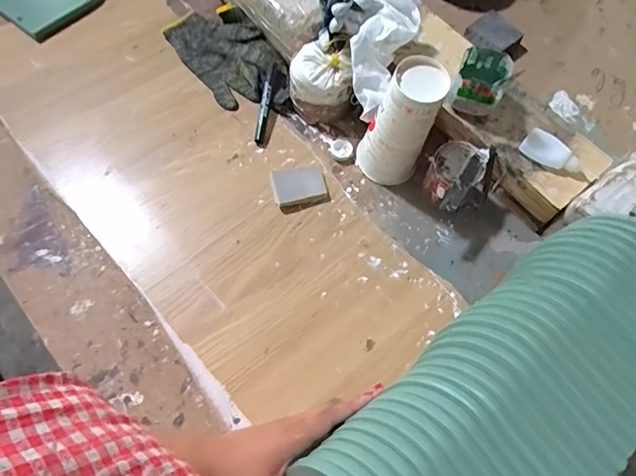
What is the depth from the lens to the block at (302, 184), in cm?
62.0
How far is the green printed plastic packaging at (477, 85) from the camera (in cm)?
58.7
